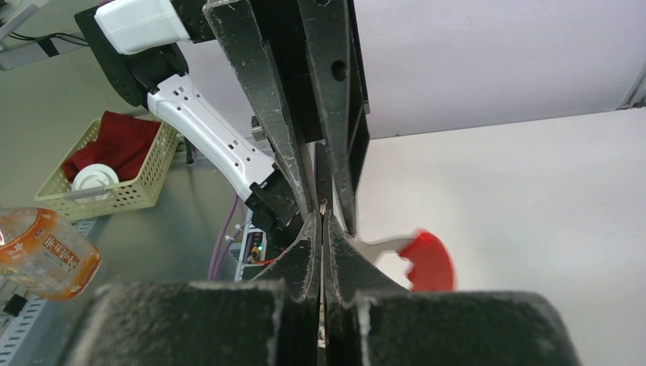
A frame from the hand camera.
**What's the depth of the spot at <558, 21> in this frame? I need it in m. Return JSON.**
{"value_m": 0.618}

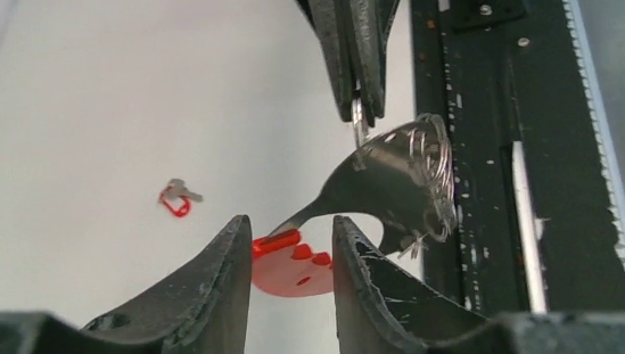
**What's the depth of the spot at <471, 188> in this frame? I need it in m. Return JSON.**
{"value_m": 0.441}

